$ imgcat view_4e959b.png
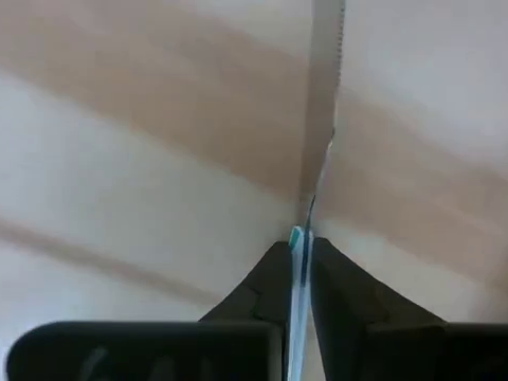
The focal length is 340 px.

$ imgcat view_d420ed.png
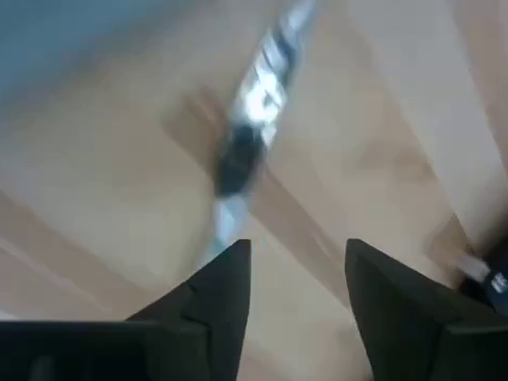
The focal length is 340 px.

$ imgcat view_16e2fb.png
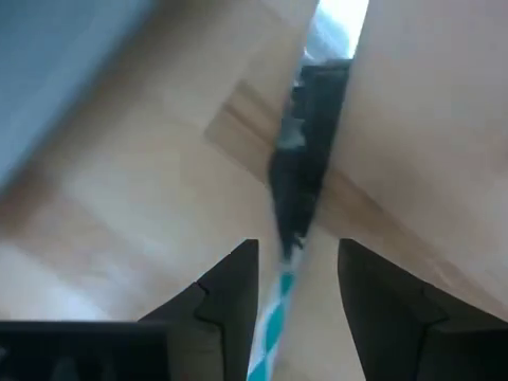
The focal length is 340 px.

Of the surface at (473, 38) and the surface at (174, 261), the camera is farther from the surface at (174, 261).
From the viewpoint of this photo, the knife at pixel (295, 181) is 119 millimeters away.
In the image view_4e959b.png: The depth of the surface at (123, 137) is 92 millimeters.
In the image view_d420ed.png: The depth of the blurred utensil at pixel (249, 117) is 142 millimeters.
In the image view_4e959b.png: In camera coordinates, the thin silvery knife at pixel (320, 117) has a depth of 97 millimeters.
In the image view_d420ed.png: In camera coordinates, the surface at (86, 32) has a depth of 113 millimeters.
